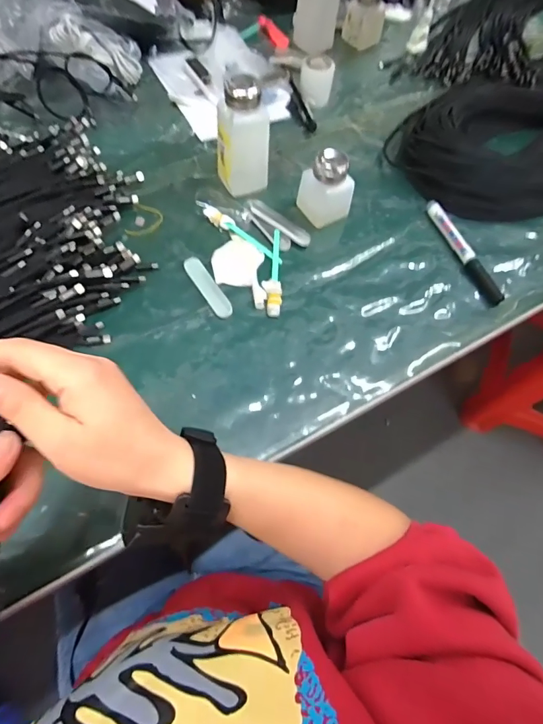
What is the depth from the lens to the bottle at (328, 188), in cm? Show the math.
Edge pixels: (325, 148), (325, 227)
True span parallel to the image plane ≈ 9.6 cm
Apparent span = 227 − 148 = 79 px
Focal length ≈ 400 px
Depth = focal length × true span ÷ apparent span = 400 × 9.6 ÷ 79 = 48.6 cm
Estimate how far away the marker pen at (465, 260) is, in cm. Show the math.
Edge pixels: (428, 201), (498, 304)
True span parallel to the image plane ≈ 15.5 cm
Apparent span = √((498 − 428)² + (304 − 201)²) = 125 px
Depth = focal length × true span ÷ apparent span = 400 × 15.5 ÷ 125 = 49.6 cm
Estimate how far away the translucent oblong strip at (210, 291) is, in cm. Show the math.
Edge pixels: (187, 258), (228, 317)
True span parallel to the image plane ≈ 8.1 cm
Apparent span = √((228 − 187)² + (317 − 258)²) = 72 px
Depth = focal length × true span ÷ apparent span = 400 × 8.1 ÷ 72 = 45.0 cm
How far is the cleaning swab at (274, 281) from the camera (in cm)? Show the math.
Edge pixels: (274, 229), (276, 318)
True span parallel to the image plane ≈ 10.3 cm
Apparent span = √((276 − 274)² + (318 − 229)²) = 89 px
Depth = focal length × true span ÷ apparent span = 400 × 10.3 ÷ 89 = 46.3 cm
